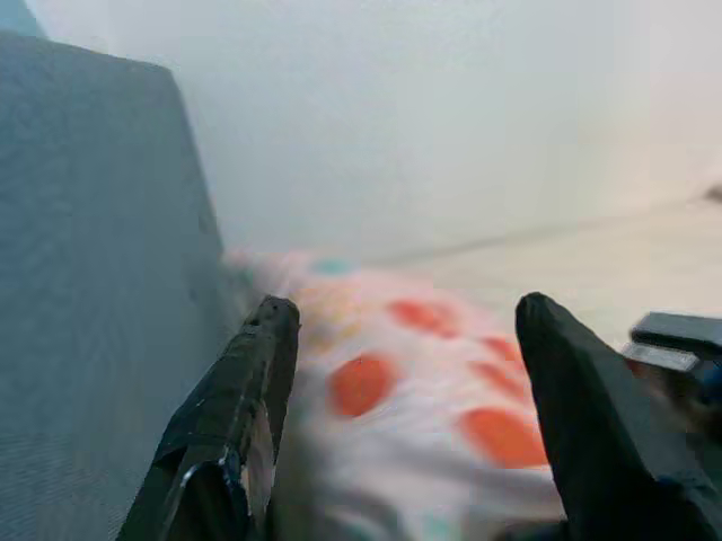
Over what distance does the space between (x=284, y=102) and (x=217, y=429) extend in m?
0.834

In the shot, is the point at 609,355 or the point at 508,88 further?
the point at 508,88

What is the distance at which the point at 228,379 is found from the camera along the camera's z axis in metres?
0.075

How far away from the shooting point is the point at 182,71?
2.536 ft

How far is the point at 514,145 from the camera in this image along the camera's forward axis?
3.090 ft

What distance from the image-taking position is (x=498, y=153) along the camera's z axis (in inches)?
36.97

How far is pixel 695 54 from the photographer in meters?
0.964

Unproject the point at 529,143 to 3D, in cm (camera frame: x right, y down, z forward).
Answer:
(34.4, -25.9, 94.7)

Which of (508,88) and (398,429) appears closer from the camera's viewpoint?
(398,429)

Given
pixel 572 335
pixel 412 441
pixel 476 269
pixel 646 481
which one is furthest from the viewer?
pixel 476 269

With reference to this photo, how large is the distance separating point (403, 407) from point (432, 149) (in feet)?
2.066

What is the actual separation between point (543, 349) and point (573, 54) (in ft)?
3.263

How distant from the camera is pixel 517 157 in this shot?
951 millimetres

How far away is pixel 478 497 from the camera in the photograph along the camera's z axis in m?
0.326

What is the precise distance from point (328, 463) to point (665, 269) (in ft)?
2.742

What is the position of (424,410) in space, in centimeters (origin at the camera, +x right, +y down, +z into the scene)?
(5.3, 12.4, 39.6)

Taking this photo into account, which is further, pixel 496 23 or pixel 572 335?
pixel 496 23

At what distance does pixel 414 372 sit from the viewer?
441 millimetres

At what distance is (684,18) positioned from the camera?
922 millimetres

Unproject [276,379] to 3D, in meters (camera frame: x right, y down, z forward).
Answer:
(-0.016, 0.020, 0.084)

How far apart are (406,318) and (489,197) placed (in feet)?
1.698

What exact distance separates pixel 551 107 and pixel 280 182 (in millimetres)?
569

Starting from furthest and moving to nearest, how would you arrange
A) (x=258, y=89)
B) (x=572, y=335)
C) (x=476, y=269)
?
1. (x=476, y=269)
2. (x=258, y=89)
3. (x=572, y=335)
